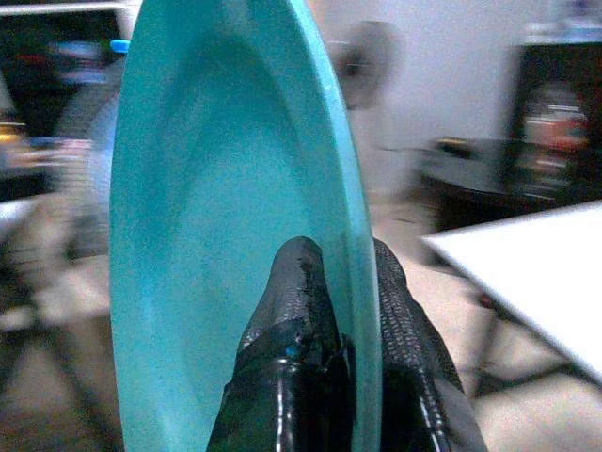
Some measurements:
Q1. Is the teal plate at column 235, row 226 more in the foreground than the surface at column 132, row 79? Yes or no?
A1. Yes

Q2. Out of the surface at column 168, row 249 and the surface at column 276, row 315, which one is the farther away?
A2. The surface at column 168, row 249

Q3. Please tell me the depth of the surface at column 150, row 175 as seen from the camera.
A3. Roughly 7.1 inches

